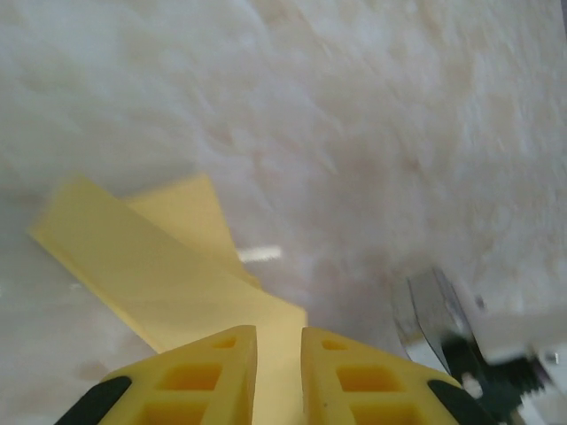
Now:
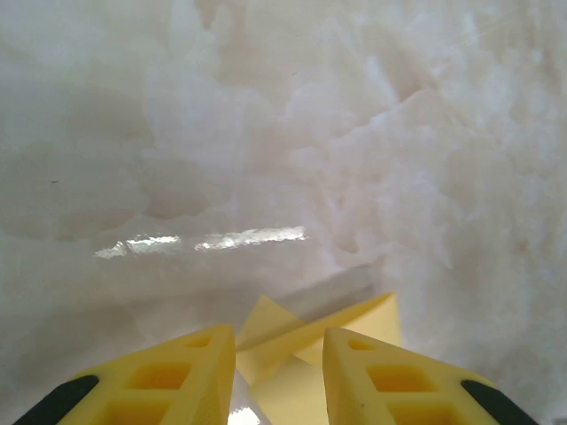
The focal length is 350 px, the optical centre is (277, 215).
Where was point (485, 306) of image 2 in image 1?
[377, 212]
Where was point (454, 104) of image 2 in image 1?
[326, 36]
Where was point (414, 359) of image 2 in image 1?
on the gripper
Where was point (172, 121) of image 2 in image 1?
[42, 14]
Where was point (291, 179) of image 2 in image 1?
[161, 74]
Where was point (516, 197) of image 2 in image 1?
[402, 122]
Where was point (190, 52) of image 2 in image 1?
out of view
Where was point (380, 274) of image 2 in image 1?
[258, 165]
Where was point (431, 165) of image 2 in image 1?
[306, 82]
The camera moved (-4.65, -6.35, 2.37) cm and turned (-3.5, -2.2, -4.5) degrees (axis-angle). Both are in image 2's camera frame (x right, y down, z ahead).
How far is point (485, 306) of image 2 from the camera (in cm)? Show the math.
In image 1: (377, 212)
Lens distortion: small
With the camera's turn undone = (377, 212) rotated by (3.5, 2.2, 4.5) degrees = (393, 199)
Shift in y = 199 − 306 = -107 px
Pixels from centre = 199 − 215 = -16 px
Depth = (focal length × move down − pixels from centre × move ahead) / shift = (350 × (-6.35) − (-16) × 2.37) / (-107) = (-2222.5 − (-37.92)) / (-107) = -2184.58 / (-107) = 20.4 cm
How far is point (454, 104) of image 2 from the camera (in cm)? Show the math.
In image 1: (326, 36)
Lens distortion: small
With the camera's turn undone = (326, 36) rotated by (3.5, 2.2, 4.5) degrees = (357, 12)
Shift in x = 357 − 454 = -97 px
Pixels from centre = 357 − 277 = 80 px
Depth = (focal length × move right − pixels from centre × move ahead) / shift = (350 × (-4.65) − 80 × 2.37) / (-97) = (-1627.5 − 189.6) / (-97) = -1817.1 / (-97) = 18.7 cm
